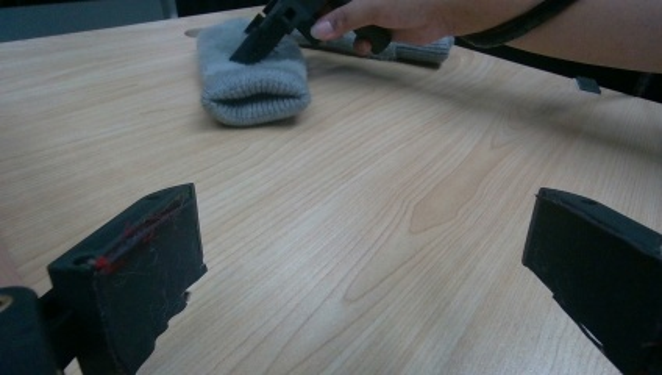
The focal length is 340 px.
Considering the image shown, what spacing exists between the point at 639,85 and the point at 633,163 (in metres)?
0.201

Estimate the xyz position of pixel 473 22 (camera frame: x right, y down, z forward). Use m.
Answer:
(0.125, -0.145, 0.296)

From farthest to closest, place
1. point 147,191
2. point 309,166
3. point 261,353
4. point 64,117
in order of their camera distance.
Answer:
1. point 64,117
2. point 309,166
3. point 147,191
4. point 261,353

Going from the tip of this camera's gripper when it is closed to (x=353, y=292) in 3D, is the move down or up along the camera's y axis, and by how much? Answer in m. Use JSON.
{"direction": "down", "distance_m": 0.041}

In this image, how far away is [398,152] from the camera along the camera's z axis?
25.4 centimetres

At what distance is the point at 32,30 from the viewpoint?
1098mm

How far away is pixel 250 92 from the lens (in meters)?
0.251

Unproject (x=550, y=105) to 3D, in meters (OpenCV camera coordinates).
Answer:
(0.226, -0.085, 0.347)

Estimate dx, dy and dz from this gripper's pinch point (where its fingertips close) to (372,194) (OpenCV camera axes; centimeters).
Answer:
(1.6, -0.3, 10.0)

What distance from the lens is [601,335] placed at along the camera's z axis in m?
0.068

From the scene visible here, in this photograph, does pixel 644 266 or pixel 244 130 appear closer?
pixel 644 266

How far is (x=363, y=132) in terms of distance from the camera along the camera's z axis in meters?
0.274

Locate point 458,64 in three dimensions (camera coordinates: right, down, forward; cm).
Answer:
(15.9, -15.4, 42.4)

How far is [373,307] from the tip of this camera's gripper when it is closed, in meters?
0.060

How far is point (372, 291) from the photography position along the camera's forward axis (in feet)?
0.516

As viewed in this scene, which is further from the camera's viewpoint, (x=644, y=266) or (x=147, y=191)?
(x=147, y=191)

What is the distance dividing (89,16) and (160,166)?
1.390m

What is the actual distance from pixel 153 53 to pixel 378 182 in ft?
1.034

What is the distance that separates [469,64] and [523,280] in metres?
0.342

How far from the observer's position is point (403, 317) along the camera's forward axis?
0.148m

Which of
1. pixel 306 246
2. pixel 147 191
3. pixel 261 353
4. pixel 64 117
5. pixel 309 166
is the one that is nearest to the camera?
pixel 261 353

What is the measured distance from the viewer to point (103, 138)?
0.793 ft

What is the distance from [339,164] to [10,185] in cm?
19.8

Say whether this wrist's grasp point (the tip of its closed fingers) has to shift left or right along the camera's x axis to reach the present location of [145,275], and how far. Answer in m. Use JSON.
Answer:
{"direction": "left", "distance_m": 0.048}

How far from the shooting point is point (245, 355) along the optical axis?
0.429 feet

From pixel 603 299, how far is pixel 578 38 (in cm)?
28.6
